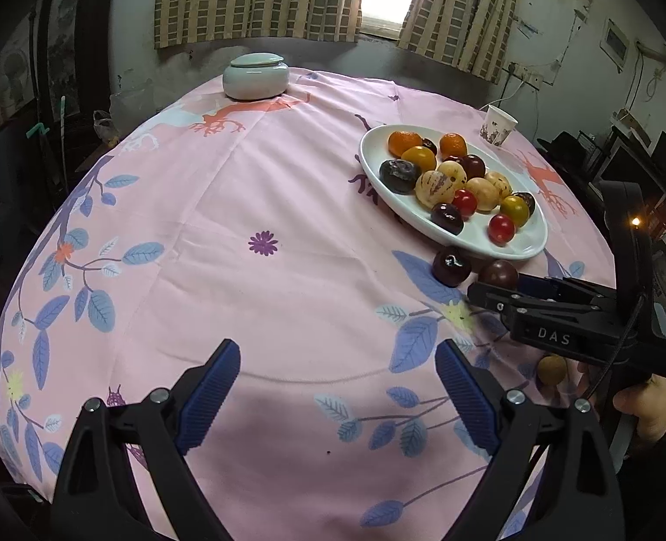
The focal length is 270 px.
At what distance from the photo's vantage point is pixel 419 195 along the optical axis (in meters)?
0.254

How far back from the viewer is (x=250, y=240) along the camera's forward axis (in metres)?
0.217

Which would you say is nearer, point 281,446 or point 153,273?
point 281,446

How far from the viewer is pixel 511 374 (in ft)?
0.552

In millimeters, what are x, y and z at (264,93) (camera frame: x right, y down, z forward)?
(-133, -341, 422)

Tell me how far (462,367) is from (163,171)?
1.119ft

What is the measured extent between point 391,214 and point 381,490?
0.239 meters

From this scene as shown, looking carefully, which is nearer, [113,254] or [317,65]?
[113,254]

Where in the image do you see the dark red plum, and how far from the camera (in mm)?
(498,273), 190 mm

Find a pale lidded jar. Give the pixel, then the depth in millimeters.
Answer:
(255, 75), 387 millimeters

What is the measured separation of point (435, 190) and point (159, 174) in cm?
30.8

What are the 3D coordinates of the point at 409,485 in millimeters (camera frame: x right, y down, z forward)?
(45, 129, 116)

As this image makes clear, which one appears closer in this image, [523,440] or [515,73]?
[523,440]

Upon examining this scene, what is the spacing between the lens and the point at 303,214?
0.795ft

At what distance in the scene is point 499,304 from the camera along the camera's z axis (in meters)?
0.162

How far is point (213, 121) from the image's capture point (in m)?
0.353

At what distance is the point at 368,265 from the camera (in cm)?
21.6

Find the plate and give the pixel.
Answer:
(428, 221)

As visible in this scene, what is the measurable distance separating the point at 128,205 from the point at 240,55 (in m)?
1.105

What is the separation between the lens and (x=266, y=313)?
0.589 ft
